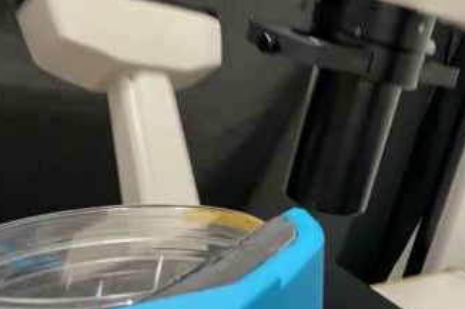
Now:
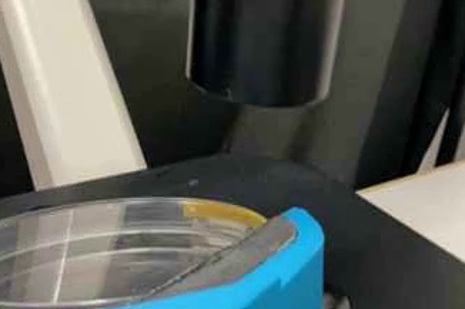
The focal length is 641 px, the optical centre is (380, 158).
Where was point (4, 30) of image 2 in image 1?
[128, 145]
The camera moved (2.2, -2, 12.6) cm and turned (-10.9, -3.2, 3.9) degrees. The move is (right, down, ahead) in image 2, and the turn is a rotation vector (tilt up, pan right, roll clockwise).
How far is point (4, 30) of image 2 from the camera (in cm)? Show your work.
In image 1: (128, 145)
Lens distortion: small
Without the rotation = (128, 145) rotated by (10.9, 3.2, -3.9) degrees = (160, 39)
Parallax in x = 160 - 4 = 156 px
Pixels from centre = 160 - 380 = -220 px
Depth = (focal length * move right - pixels from centre * move ahead) / parallax = (641 * 2.2 - (-220) * 12.6) / 156 = (1410.2 - (-2772)) / 156 = 4182.2 / 156 = 26.8 cm
